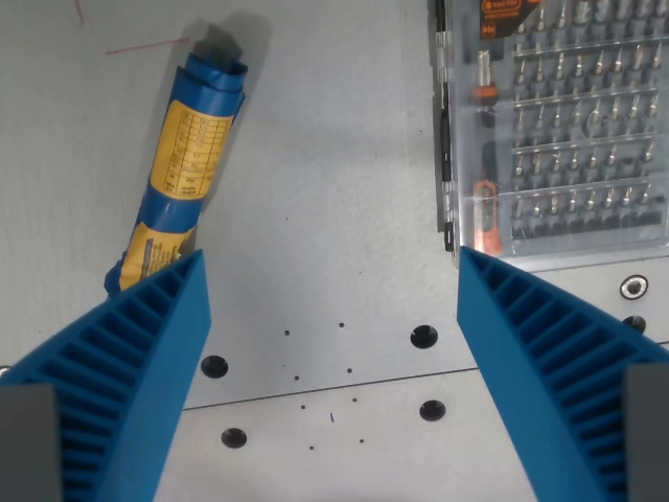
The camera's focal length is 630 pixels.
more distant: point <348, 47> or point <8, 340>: point <8, 340>
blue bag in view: Yep.
